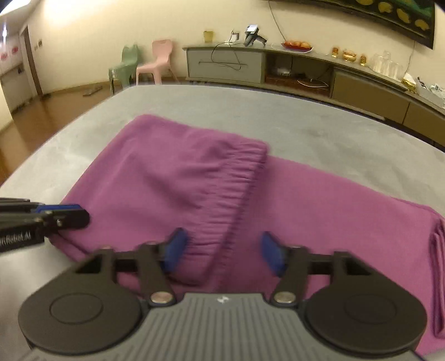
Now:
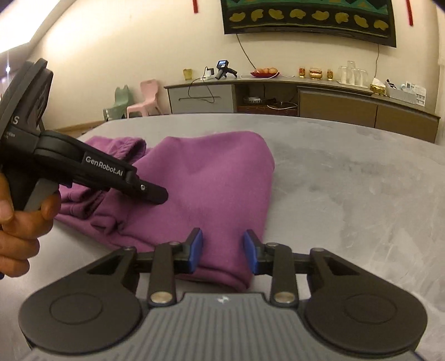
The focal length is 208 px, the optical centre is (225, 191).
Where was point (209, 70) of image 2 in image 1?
[235, 34]
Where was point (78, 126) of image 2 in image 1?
[80, 87]
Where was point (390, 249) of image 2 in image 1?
out of view
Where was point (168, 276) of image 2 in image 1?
on the gripper
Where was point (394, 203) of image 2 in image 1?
out of view
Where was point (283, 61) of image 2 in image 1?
[316, 37]
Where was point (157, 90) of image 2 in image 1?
[171, 50]
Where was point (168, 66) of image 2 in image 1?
[187, 26]
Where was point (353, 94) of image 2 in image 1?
[387, 85]
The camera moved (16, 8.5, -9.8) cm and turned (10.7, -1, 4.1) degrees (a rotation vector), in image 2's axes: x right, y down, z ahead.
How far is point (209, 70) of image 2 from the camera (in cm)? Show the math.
In image 1: (235, 34)
Lens distortion: too large to triangulate
Depth ≈ 157.9 cm
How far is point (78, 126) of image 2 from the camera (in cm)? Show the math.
In image 1: (80, 87)
Lens distortion: too large to triangulate
Depth ≈ 278.1 cm
